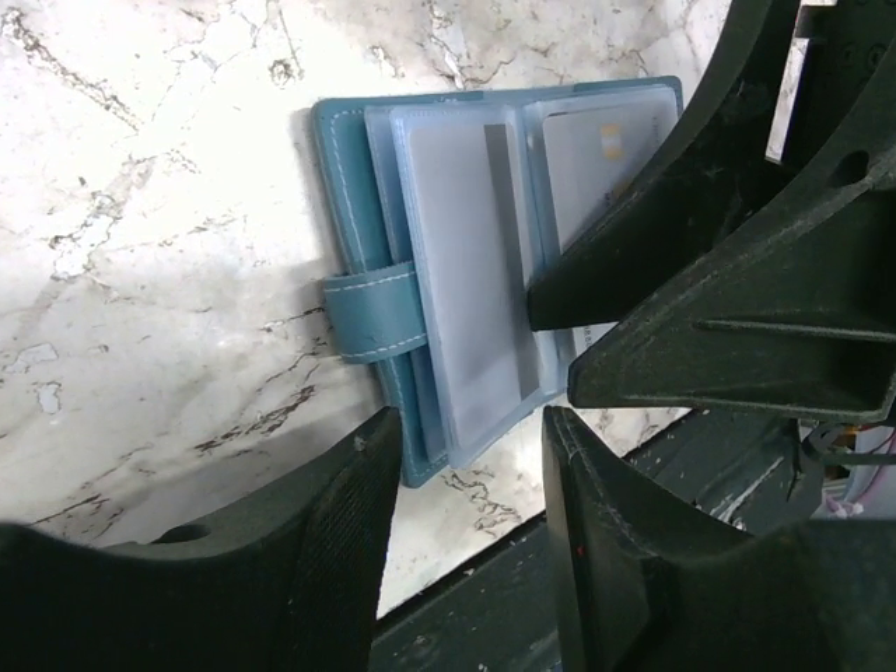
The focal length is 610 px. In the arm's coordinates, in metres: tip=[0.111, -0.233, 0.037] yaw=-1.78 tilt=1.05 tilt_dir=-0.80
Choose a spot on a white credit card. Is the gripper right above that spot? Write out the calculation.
White credit card: at (605, 140)
Going straight down, the gripper lands at: (422, 409)
Gap right in the picture ≈ 0.074 m
Gap up in the picture ≈ 0.083 m
Picture right, in the arm's axes = (cos(yaw), sin(yaw)) = (cos(-1.78), sin(-1.78)) = (-0.208, -0.978)
Picture up, in the arm's axes = (-sin(yaw), cos(yaw)) = (0.978, -0.208)
Move = gap right · picture right + gap up · picture up = 0.074 · (-0.208, -0.978) + 0.083 · (0.978, -0.208) = (0.066, -0.090) m
Goal = tip + move = (0.111, -0.233) + (0.066, -0.090) = (0.177, -0.323) m
Length of the move = √(0.066² + (-0.090)²) = 0.112 m
Lined up (within 0.02 m)? 0.112 ≥ 0.02, so no
